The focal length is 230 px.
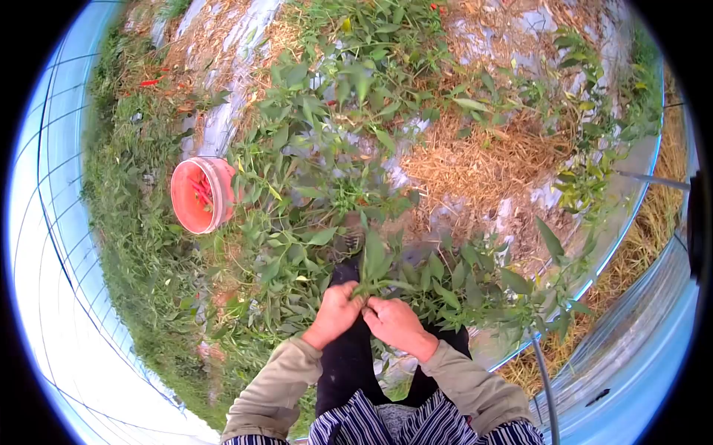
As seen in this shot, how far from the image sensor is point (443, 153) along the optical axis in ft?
2.381

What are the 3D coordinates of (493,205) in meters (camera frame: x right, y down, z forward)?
(0.532, -0.089, 0.768)

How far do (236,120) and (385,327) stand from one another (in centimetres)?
105.0

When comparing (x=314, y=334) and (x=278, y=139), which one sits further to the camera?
(x=278, y=139)

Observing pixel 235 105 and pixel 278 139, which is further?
pixel 235 105

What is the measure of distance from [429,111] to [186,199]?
999 millimetres

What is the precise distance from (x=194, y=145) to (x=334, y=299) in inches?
48.03

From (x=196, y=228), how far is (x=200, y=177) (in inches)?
8.95

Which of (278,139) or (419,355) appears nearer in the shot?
(419,355)

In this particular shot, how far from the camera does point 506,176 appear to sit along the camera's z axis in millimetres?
673

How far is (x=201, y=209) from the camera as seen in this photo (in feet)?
2.747

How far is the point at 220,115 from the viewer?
83.4cm

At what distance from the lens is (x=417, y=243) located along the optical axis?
2.887 feet

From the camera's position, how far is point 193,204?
0.806 metres

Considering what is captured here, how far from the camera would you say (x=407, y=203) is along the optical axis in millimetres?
825

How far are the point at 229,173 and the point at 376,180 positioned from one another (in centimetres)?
55.3

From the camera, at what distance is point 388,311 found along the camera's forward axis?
327mm

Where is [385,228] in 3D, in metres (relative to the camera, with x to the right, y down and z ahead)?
(0.109, 0.001, 0.868)

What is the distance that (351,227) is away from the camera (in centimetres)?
83.7

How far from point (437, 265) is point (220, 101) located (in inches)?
42.29

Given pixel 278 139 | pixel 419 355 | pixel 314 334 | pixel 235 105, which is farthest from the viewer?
pixel 235 105

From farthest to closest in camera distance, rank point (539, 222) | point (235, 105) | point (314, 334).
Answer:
point (235, 105), point (314, 334), point (539, 222)

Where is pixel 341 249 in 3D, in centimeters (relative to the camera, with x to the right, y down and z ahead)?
(-6.0, 7.9, 85.5)
